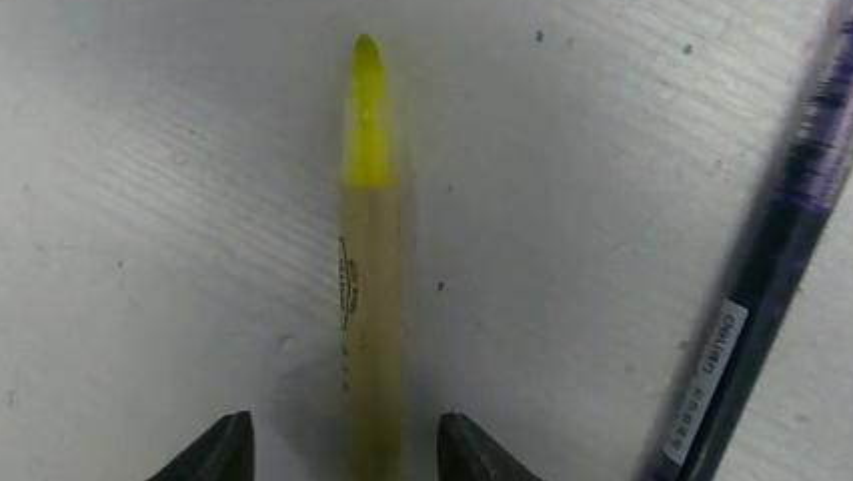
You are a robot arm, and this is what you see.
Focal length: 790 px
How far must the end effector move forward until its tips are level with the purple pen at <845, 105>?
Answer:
1.7 centimeters.
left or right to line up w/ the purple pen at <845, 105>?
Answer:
For the purple pen at <845, 105>, it's right.
